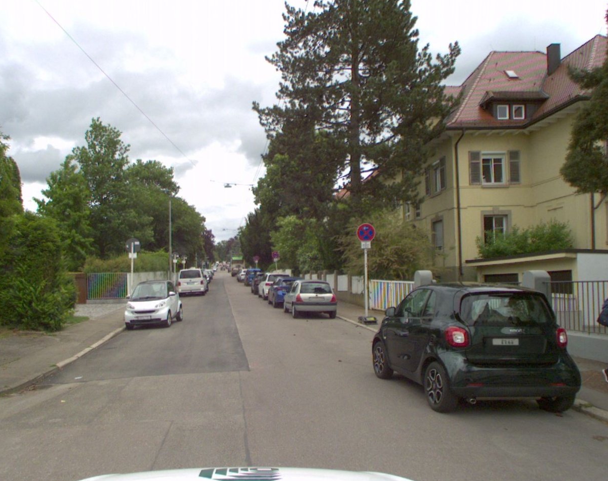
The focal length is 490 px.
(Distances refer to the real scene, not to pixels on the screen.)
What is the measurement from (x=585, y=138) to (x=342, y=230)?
14.7 m

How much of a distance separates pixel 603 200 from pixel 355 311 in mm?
12368

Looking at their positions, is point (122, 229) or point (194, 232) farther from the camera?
point (194, 232)

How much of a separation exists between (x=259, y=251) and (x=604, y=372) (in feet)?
184

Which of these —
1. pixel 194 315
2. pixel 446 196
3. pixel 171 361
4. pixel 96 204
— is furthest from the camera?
pixel 96 204

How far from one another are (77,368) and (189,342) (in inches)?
128

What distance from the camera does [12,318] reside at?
13.2 metres

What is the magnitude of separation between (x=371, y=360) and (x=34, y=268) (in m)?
9.95

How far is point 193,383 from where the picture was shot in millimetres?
6945

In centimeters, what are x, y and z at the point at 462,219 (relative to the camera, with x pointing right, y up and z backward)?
(792, 99, -2705)

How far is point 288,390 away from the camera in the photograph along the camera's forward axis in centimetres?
667

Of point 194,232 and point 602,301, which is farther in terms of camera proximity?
point 194,232

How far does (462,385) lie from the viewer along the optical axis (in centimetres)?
569

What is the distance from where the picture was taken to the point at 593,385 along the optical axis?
287 inches

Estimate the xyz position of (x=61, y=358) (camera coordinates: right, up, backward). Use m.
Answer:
(-5.11, -2.44, -9.48)

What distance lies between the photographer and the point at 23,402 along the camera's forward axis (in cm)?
614

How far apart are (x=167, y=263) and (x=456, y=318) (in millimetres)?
42018

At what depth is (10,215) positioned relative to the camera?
921 centimetres

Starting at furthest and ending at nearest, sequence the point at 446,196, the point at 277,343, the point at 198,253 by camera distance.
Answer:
the point at 198,253, the point at 446,196, the point at 277,343

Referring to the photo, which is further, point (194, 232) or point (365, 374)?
point (194, 232)

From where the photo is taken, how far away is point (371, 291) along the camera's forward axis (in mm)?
21668

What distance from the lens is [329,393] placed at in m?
6.61

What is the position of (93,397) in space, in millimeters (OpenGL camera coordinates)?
(-2936, -2139, -6252)
